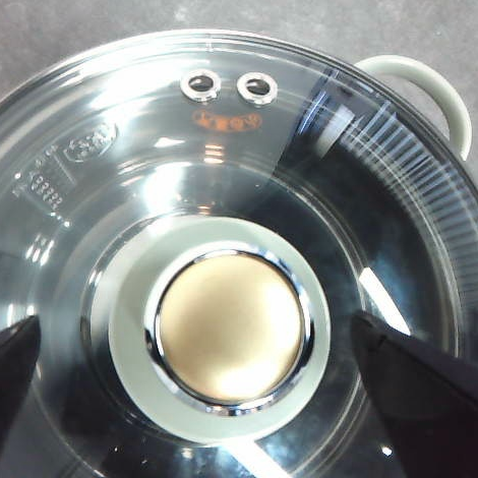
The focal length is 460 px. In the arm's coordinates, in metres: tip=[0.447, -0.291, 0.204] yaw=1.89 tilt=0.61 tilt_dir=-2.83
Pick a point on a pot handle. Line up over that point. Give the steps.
Pot handle: at (407, 68)
Going straight down, the gripper lands at: (196, 327)
Offset right in the picture ≈ 0.103 m
Offset up in the picture ≈ 0.126 m
Picture right, in the arm's axes = (cos(yaw), sin(yaw)) = (cos(1.89), sin(1.89)) = (-0.314, 0.949)
Picture up, in the arm's axes = (-sin(yaw), cos(yaw)) = (-0.949, -0.314)
Move = offset right · picture right + offset up · picture up = 0.103 · (-0.314, 0.949) + 0.126 · (-0.949, -0.314) = (-0.152, 0.058) m
New position = tip + move = (0.447, -0.291) + (-0.152, 0.058) = (0.295, -0.233) m
Distance to move = √((-0.152)² + 0.058²) = 0.163 m
Lined up before moving (within 0.02 m)? 0.163 ≥ 0.02, so no
